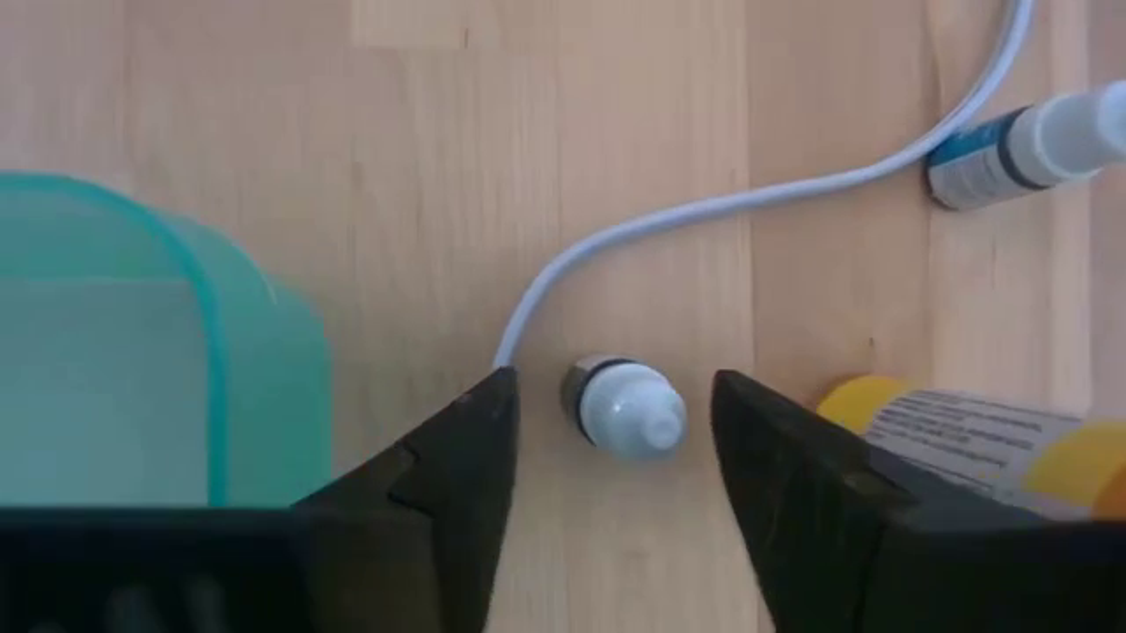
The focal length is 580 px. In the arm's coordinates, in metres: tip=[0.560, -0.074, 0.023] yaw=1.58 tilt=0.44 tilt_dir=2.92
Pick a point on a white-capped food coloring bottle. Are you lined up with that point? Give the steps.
White-capped food coloring bottle: pixel (621, 405)
Where the gripper would land: (618, 414)
Offset right in the picture ≈ -0.002 m
Offset up in the picture ≈ 0.003 m
Picture right, in the arm's axes = (cos(yaw), sin(yaw)) = (cos(1.58), sin(1.58)) = (-0.009, 1.000)
Picture up, in the arm's axes = (-sin(yaw), cos(yaw)) = (-1.000, -0.009)
Move = offset right × picture right + offset up × picture up = -0.002 × (-0.009, 1.000) + 0.003 × (-1.000, -0.009) = (-0.003, -0.002) m
Target = tip + move = (0.560, -0.074) + (-0.003, -0.002) = (0.557, -0.076) m
Length of the move = √((-0.003)² + (-0.002)²) = 0.004 m
Lined up (within 0.02 m)? 0.004 < 0.02, so yes
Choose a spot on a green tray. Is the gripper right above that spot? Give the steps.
Green tray: pixel (166, 368)
Where the gripper would land: (618, 414)
Offset right in the picture ≈ -0.095 m
Offset up in the picture ≈ 0.009 m
Picture right, in the arm's axes = (cos(yaw), sin(yaw)) = (cos(1.58), sin(1.58)) = (-0.009, 1.000)
Picture up, in the arm's axes = (-sin(yaw), cos(yaw)) = (-1.000, -0.009)
Move = offset right × picture right + offset up × picture up = -0.095 × (-0.009, 1.000) + 0.009 × (-1.000, -0.009) = (-0.008, -0.095) m
Target = tip + move = (0.560, -0.074) + (-0.008, -0.095) = (0.552, -0.169) m
Length of the move = √((-0.008)² + (-0.095)²) = 0.095 m
Lined up (within 0.02 m)? 0.095 ≥ 0.02, so no
